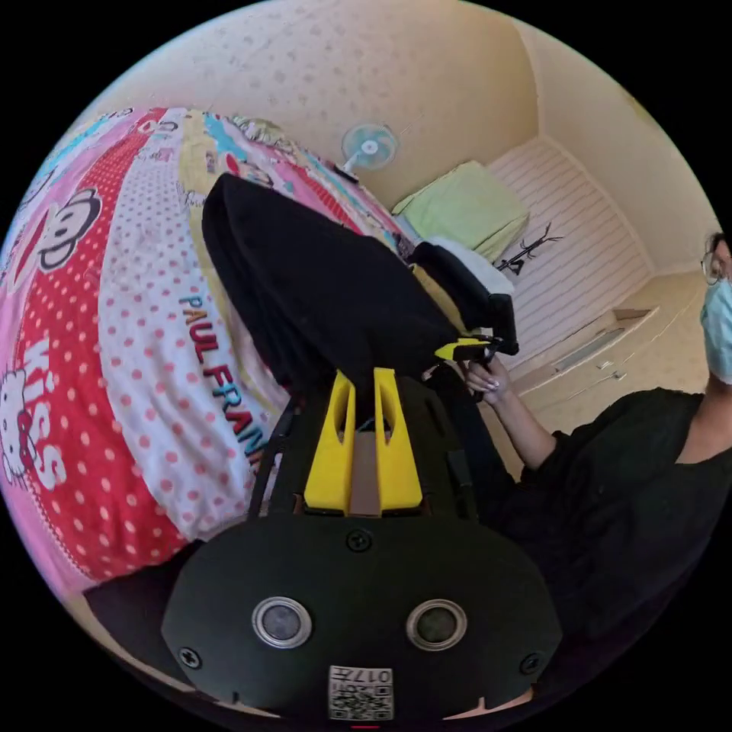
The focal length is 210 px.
point-to-point distance pixel (389,530)–the green cloth at (465,206) - 311cm
estimated 3D distance, pixel (508,240) to pixel (300,531) - 312cm
depth reading for pixel (508,240) - 203cm
pixel (422,198) camera depth - 218cm
nearest pick (the green cloth at (465,206), pixel (463,295)) - Pixel (463,295)
front-most of pixel (300,531), pixel (462,193) - Pixel (300,531)
